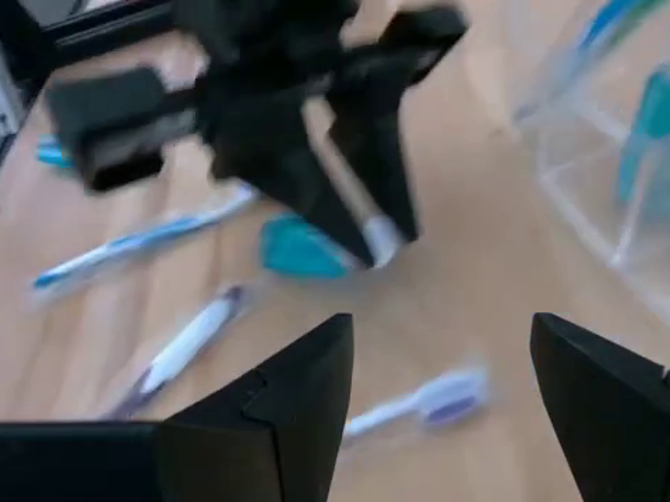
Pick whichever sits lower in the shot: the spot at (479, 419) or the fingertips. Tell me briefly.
In the shot, the spot at (479, 419) appears lower than the fingertips.
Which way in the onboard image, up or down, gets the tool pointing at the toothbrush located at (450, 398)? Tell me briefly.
Down.
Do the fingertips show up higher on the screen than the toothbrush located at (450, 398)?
Yes.
